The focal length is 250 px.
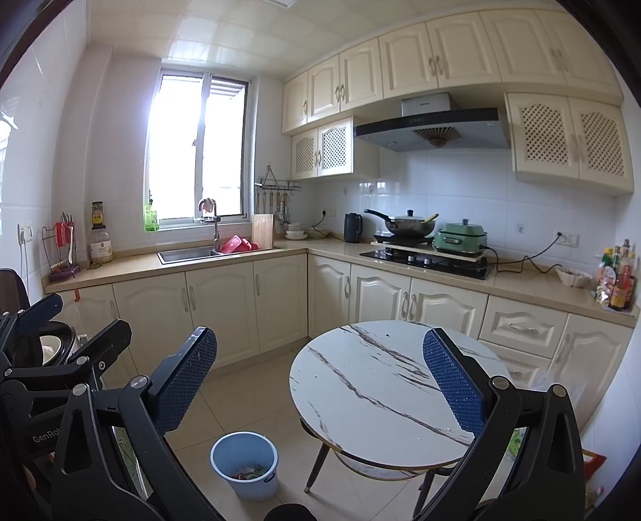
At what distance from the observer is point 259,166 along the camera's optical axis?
6.526 feet

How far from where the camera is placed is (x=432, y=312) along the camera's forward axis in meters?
1.087

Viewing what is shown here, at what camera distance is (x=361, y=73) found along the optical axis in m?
1.314

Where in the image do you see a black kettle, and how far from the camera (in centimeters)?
(353, 227), 194.3 centimeters

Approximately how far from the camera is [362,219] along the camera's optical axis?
1.955 metres

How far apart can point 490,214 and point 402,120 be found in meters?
0.790

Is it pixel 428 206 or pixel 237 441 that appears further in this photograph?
pixel 428 206

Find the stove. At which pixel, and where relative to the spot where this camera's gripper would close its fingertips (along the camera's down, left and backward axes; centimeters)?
(425, 261), offset (-2.1, -56.4, -109.6)

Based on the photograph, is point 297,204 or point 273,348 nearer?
point 273,348

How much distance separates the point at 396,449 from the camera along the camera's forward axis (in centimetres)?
30.7

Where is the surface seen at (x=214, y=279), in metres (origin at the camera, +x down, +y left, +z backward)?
(0.122, 0.585, -1.310)

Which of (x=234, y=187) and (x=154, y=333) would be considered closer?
(x=154, y=333)

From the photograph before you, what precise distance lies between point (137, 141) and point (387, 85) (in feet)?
5.623

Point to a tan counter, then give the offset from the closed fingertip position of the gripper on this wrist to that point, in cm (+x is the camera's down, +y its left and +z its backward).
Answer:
[168, 269], offset (2.0, 77.3, -98.9)

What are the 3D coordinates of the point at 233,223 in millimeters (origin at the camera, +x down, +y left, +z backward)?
(-280, 672, -1888)

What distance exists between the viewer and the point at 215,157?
6.057 ft

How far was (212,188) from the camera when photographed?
1.881 meters

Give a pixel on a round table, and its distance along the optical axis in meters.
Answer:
(361,385), 0.488 meters

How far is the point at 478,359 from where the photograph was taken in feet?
1.741

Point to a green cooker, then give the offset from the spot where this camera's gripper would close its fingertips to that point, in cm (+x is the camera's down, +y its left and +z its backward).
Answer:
[461,239], offset (-12.6, -66.8, -89.2)

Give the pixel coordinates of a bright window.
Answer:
[196, 148]

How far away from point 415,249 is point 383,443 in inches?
40.69

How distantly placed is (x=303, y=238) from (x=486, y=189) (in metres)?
1.501
